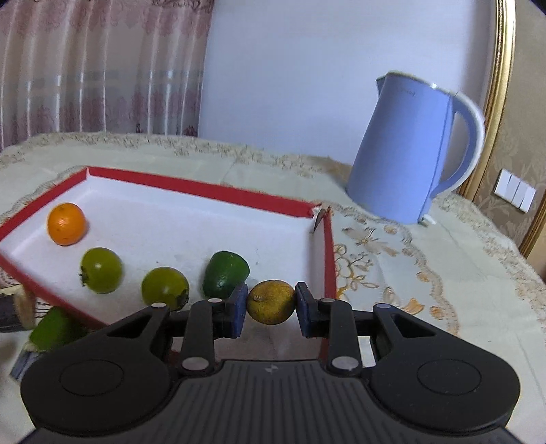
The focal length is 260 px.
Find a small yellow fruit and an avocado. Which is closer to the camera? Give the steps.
Small yellow fruit: pixel (270, 302), depth: about 12.2 cm
Avocado: pixel (226, 270), depth: about 18.1 cm
Comparison: 12.2 < 18.1
Answer: small yellow fruit
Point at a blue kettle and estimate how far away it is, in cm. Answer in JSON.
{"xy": [395, 182], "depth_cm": 34.7}
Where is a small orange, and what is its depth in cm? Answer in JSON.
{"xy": [67, 224], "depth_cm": 18.2}
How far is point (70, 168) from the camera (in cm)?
33.7
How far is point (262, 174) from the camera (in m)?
0.425
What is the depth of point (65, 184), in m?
0.235
